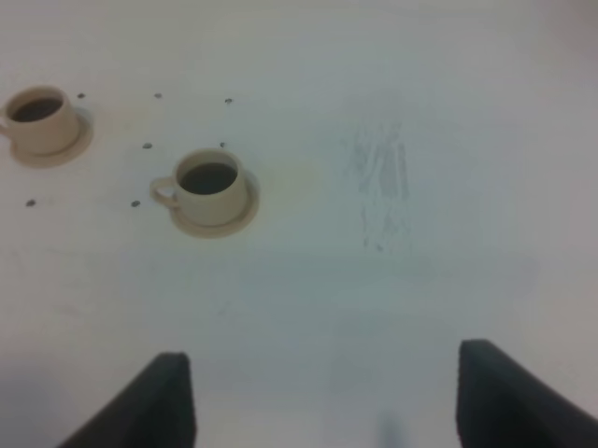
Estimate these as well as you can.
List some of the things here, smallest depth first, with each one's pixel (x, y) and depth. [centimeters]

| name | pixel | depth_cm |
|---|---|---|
| beige saucer | [191, 229] | 45.4 |
| beige coffee cup | [209, 189] | 46.0 |
| beige coffee cup | [39, 120] | 48.3 |
| beige saucer | [79, 146] | 52.3 |

